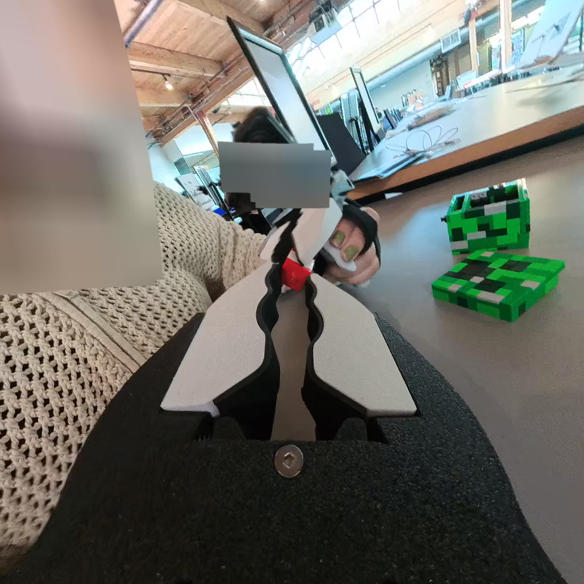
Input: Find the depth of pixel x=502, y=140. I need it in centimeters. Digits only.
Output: 46.9
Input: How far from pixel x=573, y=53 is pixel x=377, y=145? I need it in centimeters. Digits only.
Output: 83.1
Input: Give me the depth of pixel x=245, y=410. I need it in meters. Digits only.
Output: 0.068
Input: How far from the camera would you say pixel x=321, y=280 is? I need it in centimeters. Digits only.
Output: 11.5
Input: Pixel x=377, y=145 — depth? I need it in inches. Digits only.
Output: 57.5
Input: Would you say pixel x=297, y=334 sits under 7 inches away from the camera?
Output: no
